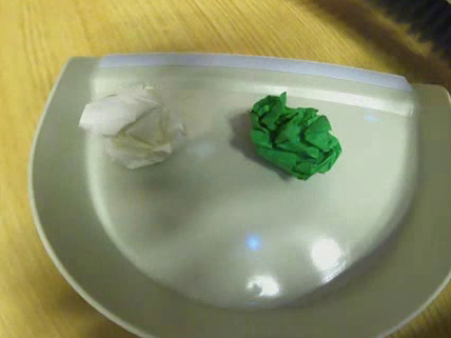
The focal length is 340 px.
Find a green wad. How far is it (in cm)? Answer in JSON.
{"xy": [294, 136], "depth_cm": 14.9}
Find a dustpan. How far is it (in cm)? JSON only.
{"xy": [253, 241], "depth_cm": 15.8}
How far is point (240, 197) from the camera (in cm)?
16.1
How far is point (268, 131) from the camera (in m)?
0.15
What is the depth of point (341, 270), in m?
0.16
